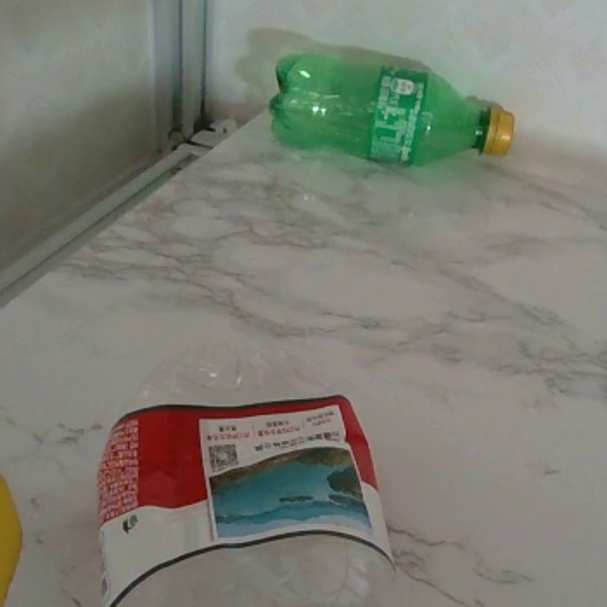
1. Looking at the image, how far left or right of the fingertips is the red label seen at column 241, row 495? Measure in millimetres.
34 mm to the left
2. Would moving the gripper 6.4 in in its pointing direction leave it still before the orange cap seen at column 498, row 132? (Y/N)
Y
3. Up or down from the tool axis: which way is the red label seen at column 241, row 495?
Down
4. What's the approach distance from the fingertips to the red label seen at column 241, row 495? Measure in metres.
0.075 m
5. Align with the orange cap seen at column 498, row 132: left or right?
Right
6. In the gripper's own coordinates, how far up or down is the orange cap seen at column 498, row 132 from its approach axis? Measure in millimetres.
51 mm down
